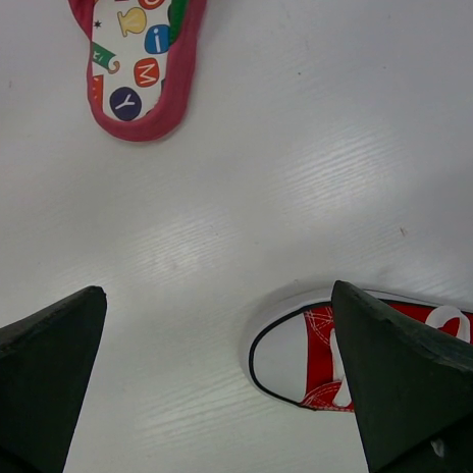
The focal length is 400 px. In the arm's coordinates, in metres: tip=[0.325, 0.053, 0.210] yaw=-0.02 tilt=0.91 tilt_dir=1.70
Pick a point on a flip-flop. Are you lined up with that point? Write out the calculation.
Flip-flop: at (142, 35)
Going straight down, the gripper lands at: (268, 270)
Error right in the picture ≈ -0.088 m
Error up in the picture ≈ 0.179 m
Picture right, in the arm's axes = (cos(yaw), sin(yaw)) = (cos(-0.02), sin(-0.02)) = (1.000, -0.020)
Picture up, in the arm's axes = (-sin(yaw), cos(yaw)) = (0.020, 1.000)
Move = error right × picture right + error up × picture up = -0.088 × (1.000, -0.020) + 0.179 × (0.020, 1.000) = (-0.084, 0.181) m
Goal = tip + move = (0.325, 0.053) + (-0.084, 0.181) = (0.241, 0.234) m
Length of the move = √((-0.084)² + 0.181²) = 0.200 m
Lined up (within 0.02 m)? 0.200 ≥ 0.02, so no
